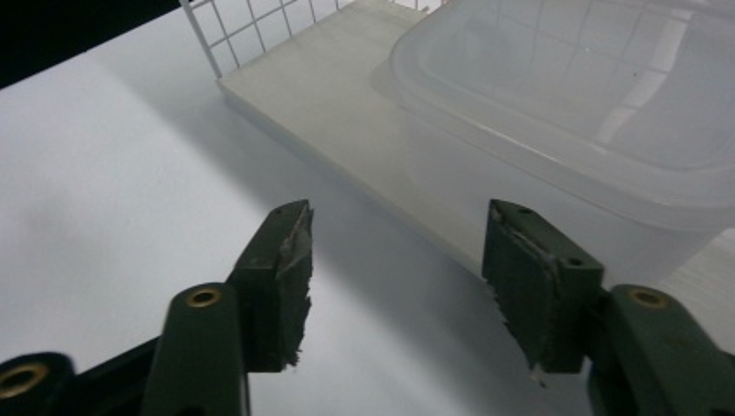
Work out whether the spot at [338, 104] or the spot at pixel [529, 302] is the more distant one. the spot at [338, 104]
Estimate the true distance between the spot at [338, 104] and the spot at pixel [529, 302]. 18.1 cm
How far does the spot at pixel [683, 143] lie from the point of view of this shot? 18.9 cm
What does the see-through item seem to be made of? It seems to be made of translucent plastic.
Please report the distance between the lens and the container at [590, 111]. 21.0 cm
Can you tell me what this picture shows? Two dark gripper fingers with worn pads reach over a white surface toward a clear plastic container sitting on a pale flat base, with white wire grid behind it.
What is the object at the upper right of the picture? It is a clear, open container with rounded corners.
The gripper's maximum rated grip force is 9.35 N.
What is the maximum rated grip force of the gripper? The gripper's maximum rated grip force is 9.35 N.
